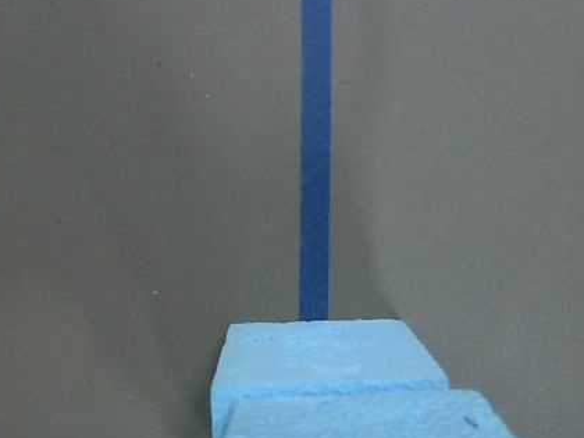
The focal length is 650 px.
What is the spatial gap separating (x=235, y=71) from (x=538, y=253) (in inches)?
4.73

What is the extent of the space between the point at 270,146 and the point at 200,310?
6.0 centimetres

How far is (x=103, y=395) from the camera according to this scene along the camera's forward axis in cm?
22.6

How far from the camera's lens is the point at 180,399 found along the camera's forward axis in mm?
226

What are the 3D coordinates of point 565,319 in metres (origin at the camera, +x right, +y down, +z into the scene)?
(0.095, 0.035, 0.222)

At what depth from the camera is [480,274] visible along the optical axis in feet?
0.724

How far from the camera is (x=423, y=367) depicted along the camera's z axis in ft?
0.571

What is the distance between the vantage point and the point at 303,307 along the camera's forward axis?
0.222m

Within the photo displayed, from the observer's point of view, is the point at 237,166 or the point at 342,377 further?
the point at 237,166

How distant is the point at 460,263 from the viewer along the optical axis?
220mm

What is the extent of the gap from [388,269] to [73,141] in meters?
0.114

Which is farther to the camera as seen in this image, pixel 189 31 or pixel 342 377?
pixel 189 31

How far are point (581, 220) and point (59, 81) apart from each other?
0.597 ft

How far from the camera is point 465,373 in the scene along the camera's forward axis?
0.737 ft

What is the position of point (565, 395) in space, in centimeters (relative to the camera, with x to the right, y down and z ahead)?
(9.5, 6.2, 22.5)

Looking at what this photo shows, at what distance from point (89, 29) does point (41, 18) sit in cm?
1.6

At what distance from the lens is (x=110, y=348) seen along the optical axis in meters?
0.224

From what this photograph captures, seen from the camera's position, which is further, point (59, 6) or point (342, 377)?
point (59, 6)

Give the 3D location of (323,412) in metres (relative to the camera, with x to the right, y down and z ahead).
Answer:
(0.007, 0.043, 0.145)

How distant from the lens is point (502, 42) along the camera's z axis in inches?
8.31

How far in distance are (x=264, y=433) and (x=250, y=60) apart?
0.404 feet
